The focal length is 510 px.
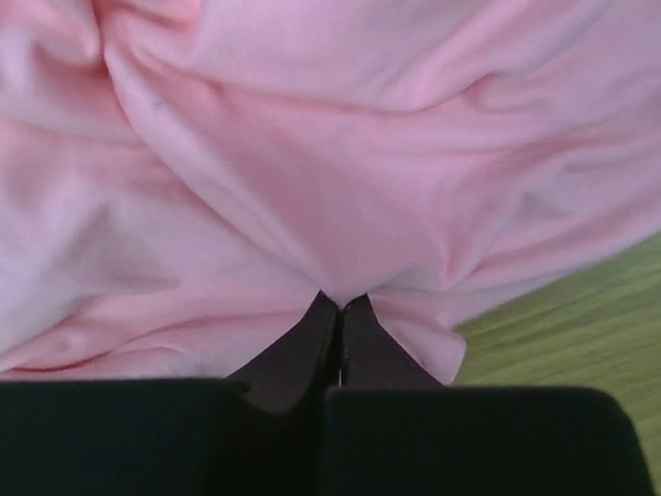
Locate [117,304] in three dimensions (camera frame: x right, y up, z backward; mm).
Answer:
(-70, -19, -173)

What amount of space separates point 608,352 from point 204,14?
0.172m

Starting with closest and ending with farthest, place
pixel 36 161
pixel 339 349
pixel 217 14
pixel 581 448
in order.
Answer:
pixel 581 448 < pixel 339 349 < pixel 217 14 < pixel 36 161

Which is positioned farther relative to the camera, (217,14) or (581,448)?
(217,14)

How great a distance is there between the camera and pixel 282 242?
0.516 feet

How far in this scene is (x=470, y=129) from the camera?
0.150 m

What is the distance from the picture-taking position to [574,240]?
0.158 m

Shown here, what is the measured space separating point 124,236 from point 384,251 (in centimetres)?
8.2

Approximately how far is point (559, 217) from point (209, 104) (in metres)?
0.115

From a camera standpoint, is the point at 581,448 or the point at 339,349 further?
the point at 339,349

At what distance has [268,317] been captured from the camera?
0.554 ft

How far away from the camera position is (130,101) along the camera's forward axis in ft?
0.487

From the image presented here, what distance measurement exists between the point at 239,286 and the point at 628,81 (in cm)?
13.6

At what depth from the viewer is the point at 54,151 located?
6.24 inches

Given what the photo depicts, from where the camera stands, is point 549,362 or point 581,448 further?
point 549,362

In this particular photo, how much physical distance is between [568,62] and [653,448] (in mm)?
147

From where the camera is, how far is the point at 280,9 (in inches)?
5.35

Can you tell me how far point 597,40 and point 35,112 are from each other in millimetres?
164

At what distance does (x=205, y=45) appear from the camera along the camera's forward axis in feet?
0.466

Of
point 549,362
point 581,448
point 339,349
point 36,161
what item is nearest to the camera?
point 581,448

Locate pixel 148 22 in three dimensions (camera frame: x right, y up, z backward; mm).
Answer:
(-52, 65, -145)

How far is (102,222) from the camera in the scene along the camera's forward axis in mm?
160

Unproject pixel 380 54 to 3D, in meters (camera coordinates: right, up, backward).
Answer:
(0.014, 0.056, -0.142)
